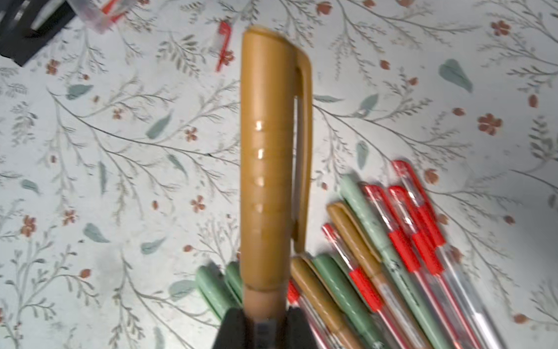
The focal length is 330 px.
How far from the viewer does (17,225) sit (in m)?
0.330

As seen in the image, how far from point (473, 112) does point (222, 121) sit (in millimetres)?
214

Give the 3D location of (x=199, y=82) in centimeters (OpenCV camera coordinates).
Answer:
(-7.9, -8.6, 32.2)

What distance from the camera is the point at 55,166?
13.19 inches

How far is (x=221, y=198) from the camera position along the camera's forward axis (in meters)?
0.296

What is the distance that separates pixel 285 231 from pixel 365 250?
0.188 m

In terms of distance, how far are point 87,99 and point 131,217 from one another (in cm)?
13.3

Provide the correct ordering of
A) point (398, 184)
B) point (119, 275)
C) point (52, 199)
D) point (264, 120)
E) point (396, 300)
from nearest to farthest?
point (264, 120) < point (396, 300) < point (398, 184) < point (119, 275) < point (52, 199)

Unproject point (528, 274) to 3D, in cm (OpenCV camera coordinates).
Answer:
(17.3, 6.3, 24.6)

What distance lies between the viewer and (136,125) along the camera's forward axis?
1.071 feet

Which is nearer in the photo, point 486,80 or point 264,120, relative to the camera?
point 264,120

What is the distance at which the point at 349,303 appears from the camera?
25.3 centimetres

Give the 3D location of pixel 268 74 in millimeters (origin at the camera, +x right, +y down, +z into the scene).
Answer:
(-3, -21, 72)

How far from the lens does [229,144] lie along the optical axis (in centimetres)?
30.4

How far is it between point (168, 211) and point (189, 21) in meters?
0.184

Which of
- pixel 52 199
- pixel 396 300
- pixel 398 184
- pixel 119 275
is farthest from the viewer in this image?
pixel 52 199

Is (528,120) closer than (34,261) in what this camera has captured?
Yes

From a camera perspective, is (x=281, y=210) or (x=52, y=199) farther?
(x=52, y=199)

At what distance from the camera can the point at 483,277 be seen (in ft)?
0.822

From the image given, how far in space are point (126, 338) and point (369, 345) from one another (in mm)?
196

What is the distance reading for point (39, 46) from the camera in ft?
1.196

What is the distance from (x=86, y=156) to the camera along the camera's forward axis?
33.0 cm

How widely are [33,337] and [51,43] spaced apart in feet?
0.939
